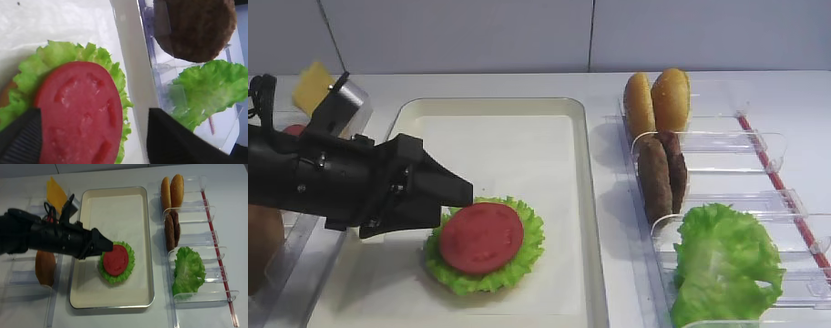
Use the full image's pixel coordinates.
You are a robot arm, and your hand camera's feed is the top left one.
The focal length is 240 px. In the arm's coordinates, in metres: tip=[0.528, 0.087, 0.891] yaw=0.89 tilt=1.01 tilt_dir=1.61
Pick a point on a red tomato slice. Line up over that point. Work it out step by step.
Red tomato slice: pixel (81, 125)
Where the gripper would land: (51, 125)
Error right in the picture ≈ 0.025 m
Error up in the picture ≈ 0.000 m
Picture right, in the arm's axes = (cos(yaw), sin(yaw)) = (cos(0.89), sin(0.89)) = (0.629, 0.777)
Picture up, in the arm's axes = (-sin(yaw), cos(yaw)) = (-0.777, 0.629)
Move = error right * picture right + error up * picture up = 0.025 * (0.629, 0.777) + 0.000 * (-0.777, 0.629) = (0.016, 0.019) m
Target = tip + move = (0.528, 0.087) + (0.016, 0.019) = (0.544, 0.106) m
Distance to move = sqrt(0.016^2 + 0.019^2) = 0.025 m
Lined up before the move (within 0.02 m)? 0.025 >= 0.02, so no
